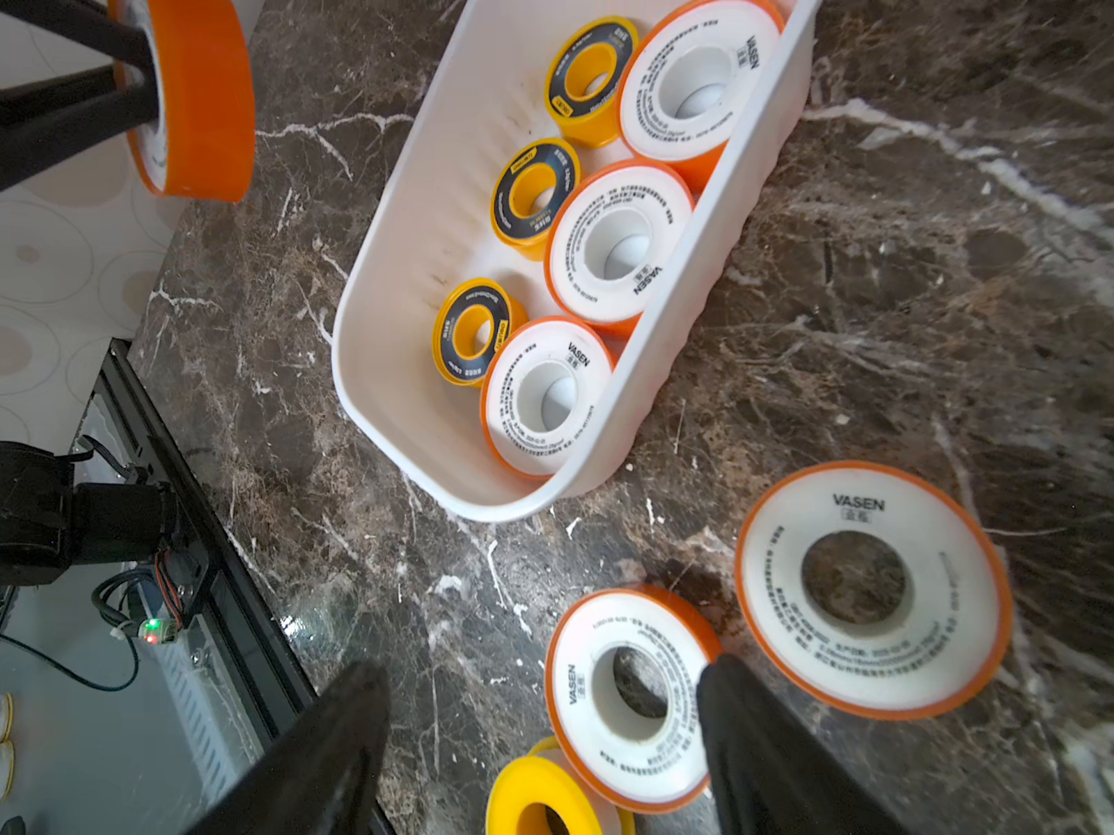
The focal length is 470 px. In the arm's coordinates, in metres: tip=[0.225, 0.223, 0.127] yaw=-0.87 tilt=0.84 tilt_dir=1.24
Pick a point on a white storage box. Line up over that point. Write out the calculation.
White storage box: at (430, 245)
Where the gripper would land: (671, 614)
Offset right in the picture ≈ -0.120 m
Offset up in the picture ≈ 0.172 m
Picture right, in the arm's axes = (cos(yaw), sin(yaw)) = (cos(-0.87), sin(-0.87)) = (0.645, -0.764)
Picture up, in the arm's axes = (-sin(yaw), cos(yaw)) = (0.764, 0.645)
Move = offset right * picture right + offset up * picture up = -0.120 * (0.645, -0.764) + 0.172 * (0.764, 0.645) = (0.054, 0.203) m
Goal = tip + move = (0.225, 0.223) + (0.054, 0.203) = (0.279, 0.426) m
Length of the move = sqrt(0.054^2 + 0.203^2) = 0.210 m
Lined up to begin with (within 0.02 m)? 0.210 >= 0.02, so no
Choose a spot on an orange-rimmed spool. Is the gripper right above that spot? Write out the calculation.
Orange-rimmed spool: at (649, 772)
Where the gripper would land: (671, 614)
Offset right in the picture ≈ -0.011 m
Offset up in the picture ≈ -0.052 m
Picture right, in the arm's axes = (cos(yaw), sin(yaw)) = (cos(-0.87), sin(-0.87)) = (0.645, -0.764)
Picture up, in the arm's axes = (-sin(yaw), cos(yaw)) = (0.764, 0.645)
Move = offset right * picture right + offset up * picture up = -0.011 * (0.645, -0.764) + (-0.052) * (0.764, 0.645) = (-0.047, -0.025) m
Goal = tip + move = (0.225, 0.223) + (-0.047, -0.025) = (0.178, 0.198) m
Length of the move = sqrt((-0.047)^2 + (-0.025)^2) = 0.053 m
Lined up (within 0.02 m)? 0.053 >= 0.02, so no
